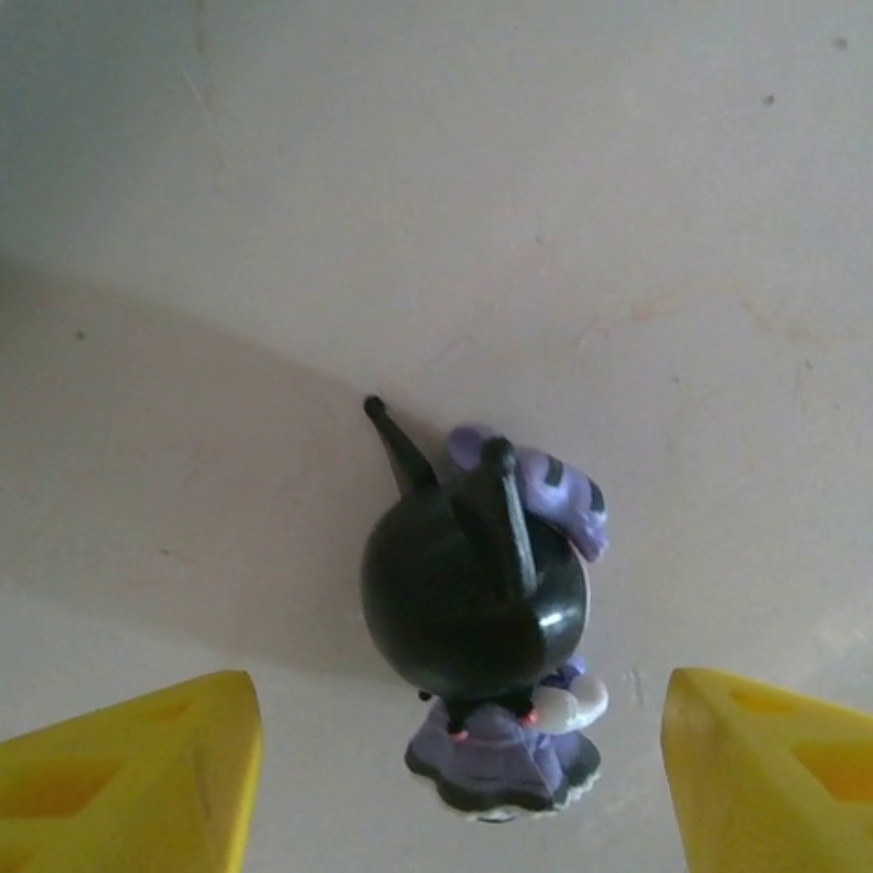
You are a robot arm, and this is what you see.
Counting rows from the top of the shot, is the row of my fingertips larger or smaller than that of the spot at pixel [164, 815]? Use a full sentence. The row number is smaller for the fingertips.
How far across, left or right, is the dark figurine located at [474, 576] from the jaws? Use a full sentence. The lateral shift required before the jaws line up with the dark figurine located at [474, 576] is 0.002 m to the right.
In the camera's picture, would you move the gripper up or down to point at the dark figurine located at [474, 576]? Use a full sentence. In my own camera frame, to point at the dark figurine located at [474, 576] I have to go up.
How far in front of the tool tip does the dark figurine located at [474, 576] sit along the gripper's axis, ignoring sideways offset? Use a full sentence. The gripper's remaining advance to be level with the dark figurine located at [474, 576] is 0.012 m.
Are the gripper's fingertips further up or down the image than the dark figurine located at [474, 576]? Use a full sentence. In the image, the gripper's fingertips appear further down.
